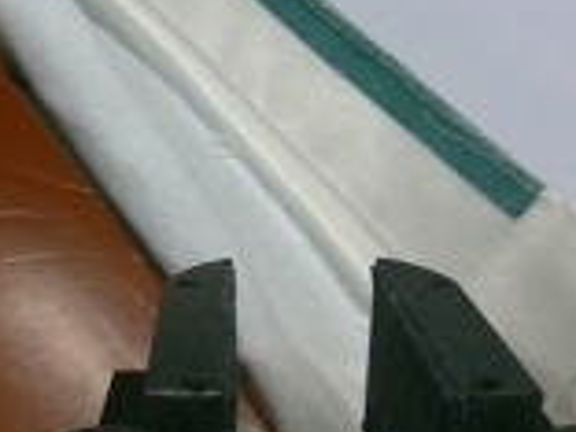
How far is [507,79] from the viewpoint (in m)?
0.25

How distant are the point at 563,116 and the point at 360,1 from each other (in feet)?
0.25

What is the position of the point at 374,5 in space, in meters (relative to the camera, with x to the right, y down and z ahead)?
(0.028, -0.069, 0.272)

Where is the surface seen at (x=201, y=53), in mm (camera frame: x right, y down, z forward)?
(-19, -35, 177)

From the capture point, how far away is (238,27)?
0.17 m

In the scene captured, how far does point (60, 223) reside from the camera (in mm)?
141

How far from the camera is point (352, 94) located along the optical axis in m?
0.15

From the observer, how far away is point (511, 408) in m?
0.07

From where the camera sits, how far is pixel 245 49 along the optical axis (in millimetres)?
172

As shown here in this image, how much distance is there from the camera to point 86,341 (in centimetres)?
12.3

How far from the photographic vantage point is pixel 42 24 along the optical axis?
17.2 centimetres

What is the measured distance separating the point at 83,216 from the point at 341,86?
0.180ft

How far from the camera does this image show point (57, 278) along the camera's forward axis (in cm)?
13.4

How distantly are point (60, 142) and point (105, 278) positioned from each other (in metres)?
0.04

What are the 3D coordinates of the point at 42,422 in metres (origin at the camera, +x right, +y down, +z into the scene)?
(-0.033, 0.028, 0.105)
